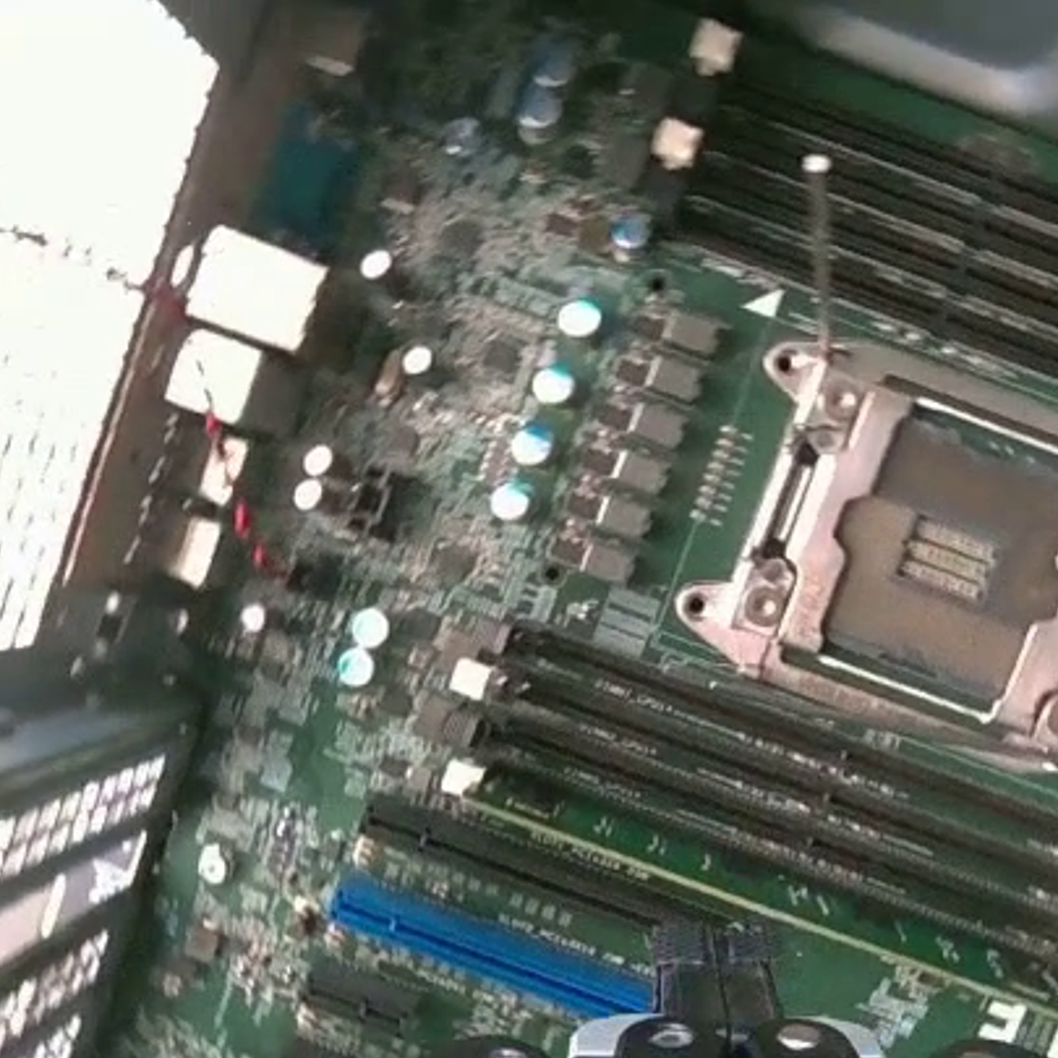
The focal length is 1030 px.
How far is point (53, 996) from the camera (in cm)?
20.7
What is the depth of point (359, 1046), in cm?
23.6
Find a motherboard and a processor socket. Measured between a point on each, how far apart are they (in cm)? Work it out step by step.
Motherboard: at (996, 633), depth ≈ 22.2 cm
Processor socket: at (949, 568), depth ≈ 22.4 cm
Gap across the image ≈ 1.7 cm
Depth gap = 22.4 - 22.2 = 0.2 cm
Total distance = √(gap across the image² + depth gap²) = √(1.7² + 0.2²) = 1.7 cm
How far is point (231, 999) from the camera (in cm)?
23.6
